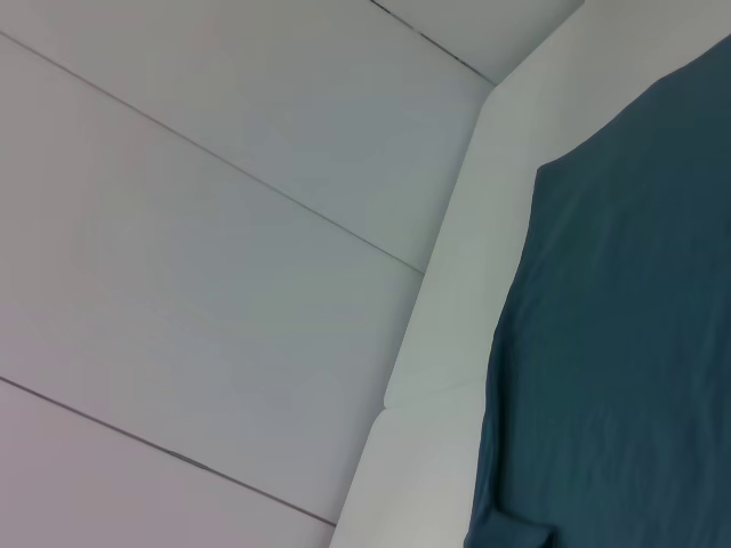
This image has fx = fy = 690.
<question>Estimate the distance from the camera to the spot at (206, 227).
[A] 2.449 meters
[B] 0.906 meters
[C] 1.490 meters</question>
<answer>B</answer>
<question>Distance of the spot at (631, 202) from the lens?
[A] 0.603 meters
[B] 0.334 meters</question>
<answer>A</answer>
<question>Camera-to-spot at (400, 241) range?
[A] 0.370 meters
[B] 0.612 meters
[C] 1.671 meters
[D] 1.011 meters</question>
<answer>D</answer>
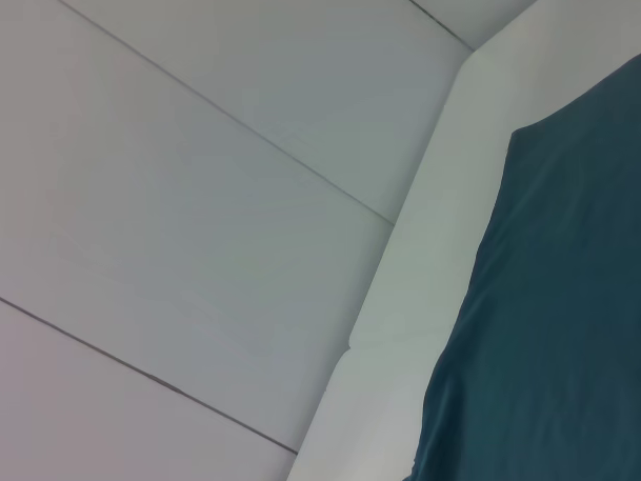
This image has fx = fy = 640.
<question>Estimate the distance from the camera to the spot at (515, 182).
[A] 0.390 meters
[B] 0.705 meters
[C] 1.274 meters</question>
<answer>B</answer>
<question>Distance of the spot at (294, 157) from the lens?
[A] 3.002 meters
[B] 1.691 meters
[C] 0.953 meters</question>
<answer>C</answer>
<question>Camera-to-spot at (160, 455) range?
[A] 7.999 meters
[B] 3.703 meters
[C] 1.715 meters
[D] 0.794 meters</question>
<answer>D</answer>
